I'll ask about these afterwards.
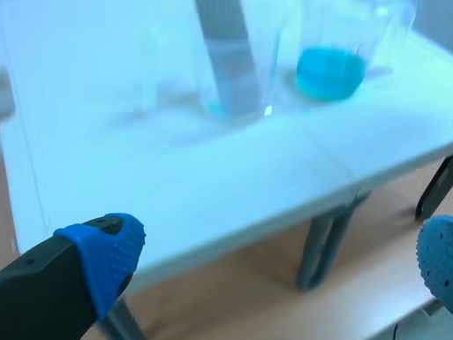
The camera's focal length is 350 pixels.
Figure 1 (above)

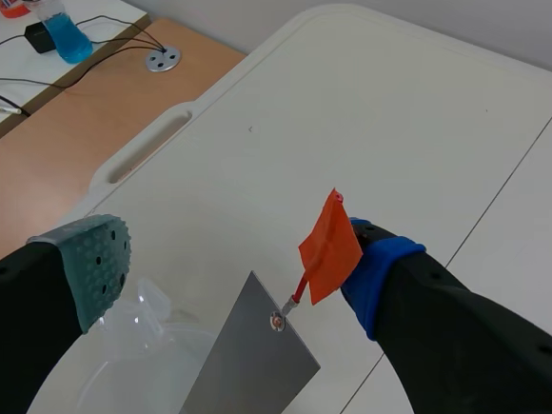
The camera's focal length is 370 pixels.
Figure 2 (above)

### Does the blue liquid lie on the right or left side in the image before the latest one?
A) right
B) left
A

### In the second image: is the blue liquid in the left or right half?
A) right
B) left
B

